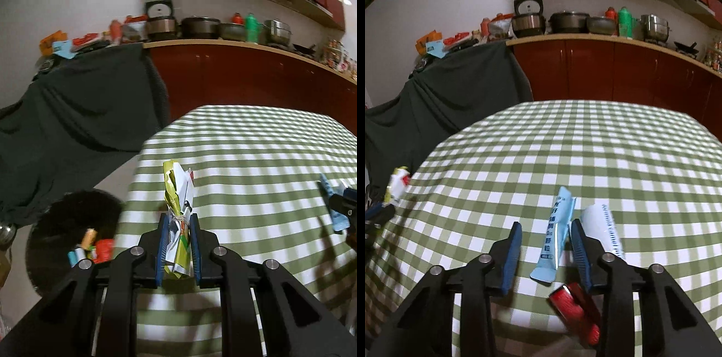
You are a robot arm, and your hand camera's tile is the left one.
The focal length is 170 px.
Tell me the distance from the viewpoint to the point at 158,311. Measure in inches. Approx. 4.1 inches.
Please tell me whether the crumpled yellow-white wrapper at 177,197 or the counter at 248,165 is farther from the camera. The counter.
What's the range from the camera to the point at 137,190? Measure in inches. Approx. 7.8 inches.
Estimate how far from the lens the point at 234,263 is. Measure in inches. Approx. 2.6 inches.
